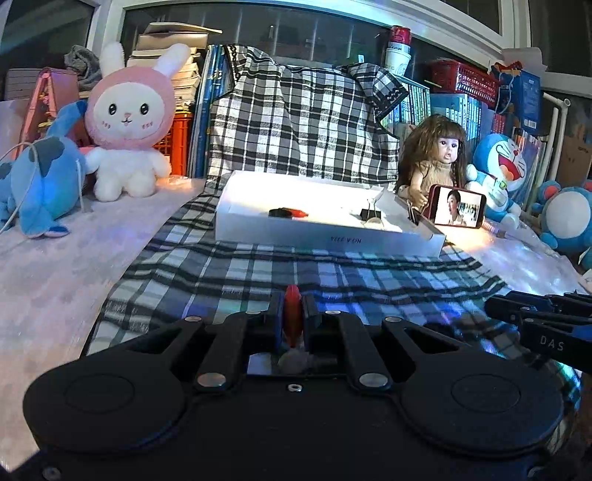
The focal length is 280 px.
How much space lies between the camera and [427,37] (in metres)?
0.65

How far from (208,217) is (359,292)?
0.23m

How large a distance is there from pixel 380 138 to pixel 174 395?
1.950ft

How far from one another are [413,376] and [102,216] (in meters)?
0.41

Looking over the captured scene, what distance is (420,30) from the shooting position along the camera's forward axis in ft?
2.11

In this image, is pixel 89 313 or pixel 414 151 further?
pixel 414 151

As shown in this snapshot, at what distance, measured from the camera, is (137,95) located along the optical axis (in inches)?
13.82

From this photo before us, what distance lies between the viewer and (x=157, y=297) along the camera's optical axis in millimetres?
200

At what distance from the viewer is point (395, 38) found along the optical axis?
24.21 inches

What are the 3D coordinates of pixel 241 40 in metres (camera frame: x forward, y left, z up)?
(0.715, 0.166, 0.611)

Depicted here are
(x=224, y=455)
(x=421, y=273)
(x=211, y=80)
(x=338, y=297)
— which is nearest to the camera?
(x=224, y=455)

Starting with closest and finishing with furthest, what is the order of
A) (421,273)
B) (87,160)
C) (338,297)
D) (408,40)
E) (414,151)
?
(338,297), (421,273), (87,160), (414,151), (408,40)

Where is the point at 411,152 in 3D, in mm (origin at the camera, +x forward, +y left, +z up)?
(559, -262, 176)

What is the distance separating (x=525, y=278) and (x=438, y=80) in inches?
24.74

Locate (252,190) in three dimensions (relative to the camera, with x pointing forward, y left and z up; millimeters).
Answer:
(487, 73, 74)

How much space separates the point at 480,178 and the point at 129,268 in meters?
0.72

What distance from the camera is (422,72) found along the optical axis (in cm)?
73.4

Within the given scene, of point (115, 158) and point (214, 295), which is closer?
point (214, 295)

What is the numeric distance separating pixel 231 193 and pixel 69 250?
0.27m

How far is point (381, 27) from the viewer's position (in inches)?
26.43

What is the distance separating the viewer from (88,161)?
37.2cm

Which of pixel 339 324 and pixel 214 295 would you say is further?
pixel 214 295

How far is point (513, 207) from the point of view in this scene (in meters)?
0.56
